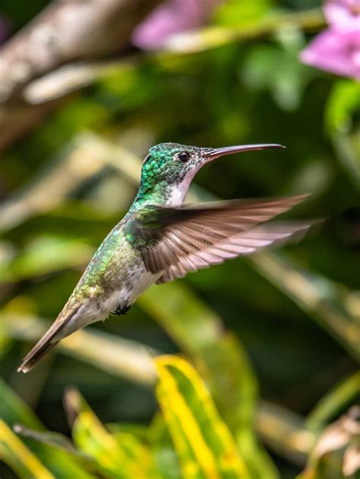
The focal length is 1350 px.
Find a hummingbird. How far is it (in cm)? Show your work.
Location: (168, 238)
Opposite edges: (17, 370), (282, 147)
Size in pixels = √((282 - 17)² + (370 - 147)²) = 346 px
True size ≈ 9.8 cm
Depth = focal length · true size / size in pixels = 1350 · 9.8 / 346 = 38.2 cm
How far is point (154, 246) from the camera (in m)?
0.381
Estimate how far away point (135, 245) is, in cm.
38.7
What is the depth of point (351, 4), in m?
0.559
